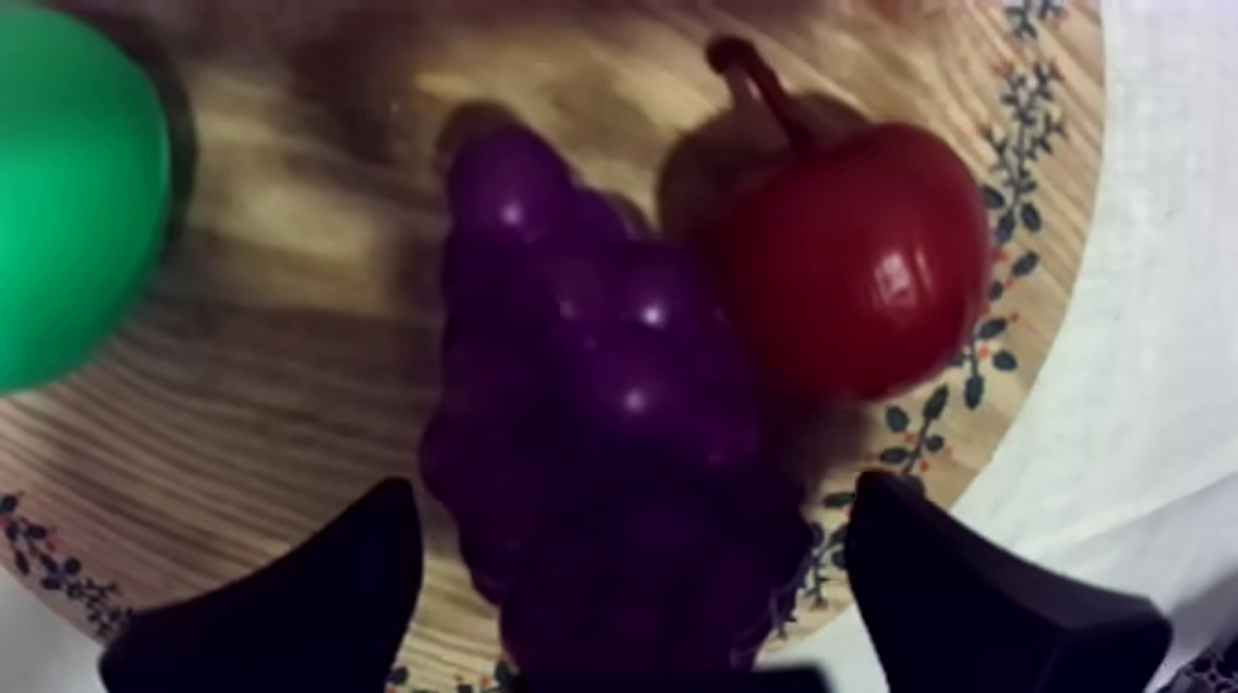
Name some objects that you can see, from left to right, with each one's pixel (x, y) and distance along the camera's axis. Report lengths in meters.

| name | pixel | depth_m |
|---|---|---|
| green plastic fruit | [85, 157] | 0.079 |
| round wooden plate | [280, 364] | 0.142 |
| red toy cherry | [857, 268] | 0.097 |

